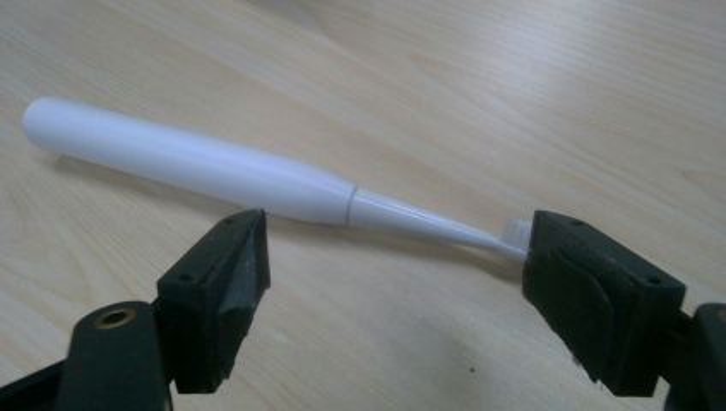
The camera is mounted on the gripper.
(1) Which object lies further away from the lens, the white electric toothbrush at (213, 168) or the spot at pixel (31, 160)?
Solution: the spot at pixel (31, 160)
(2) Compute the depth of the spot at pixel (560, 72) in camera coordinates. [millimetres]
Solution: approx. 207 millimeters
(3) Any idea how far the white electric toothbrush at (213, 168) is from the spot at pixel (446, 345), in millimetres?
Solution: approx. 118 millimeters
